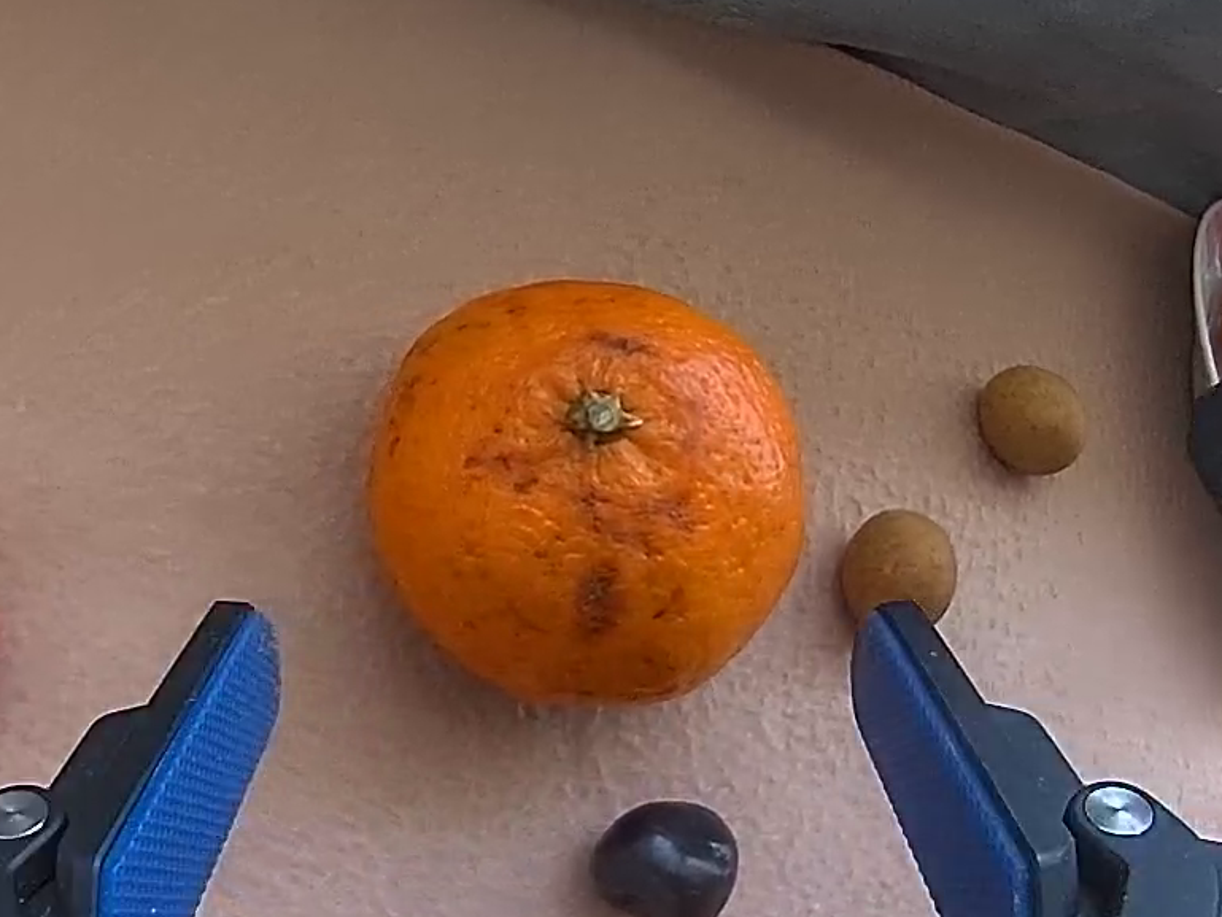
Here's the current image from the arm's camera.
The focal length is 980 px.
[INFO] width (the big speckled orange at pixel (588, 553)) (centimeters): 6.7
